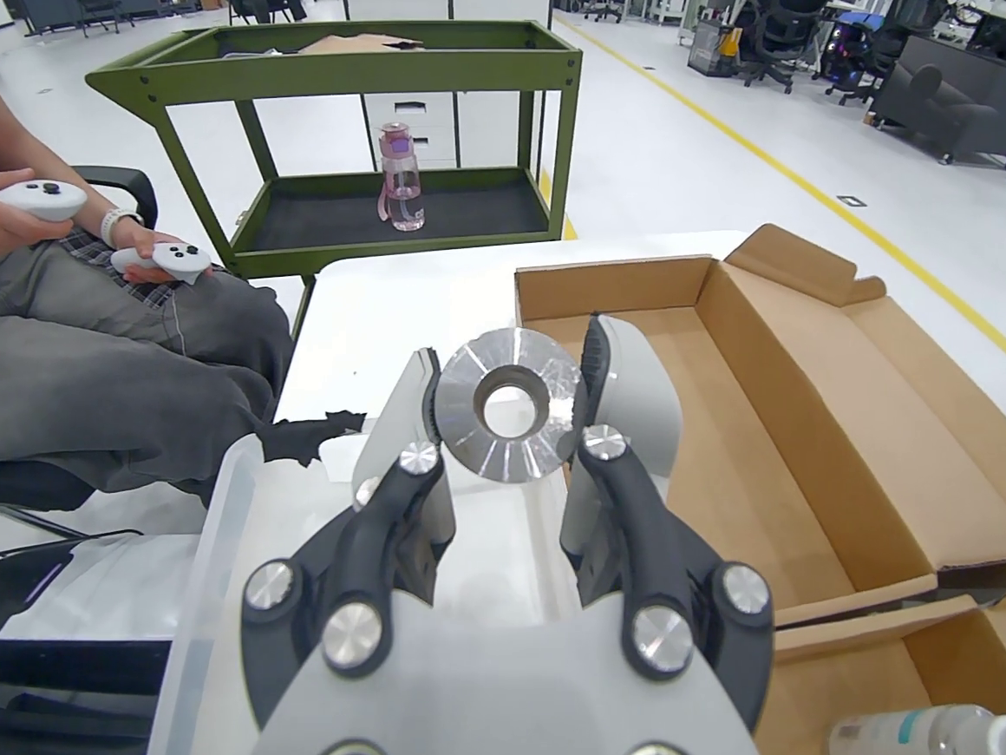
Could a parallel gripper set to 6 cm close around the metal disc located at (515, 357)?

Yes

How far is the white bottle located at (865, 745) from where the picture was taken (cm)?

18.6

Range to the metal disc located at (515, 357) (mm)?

115

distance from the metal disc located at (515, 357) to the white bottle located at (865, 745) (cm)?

27.9

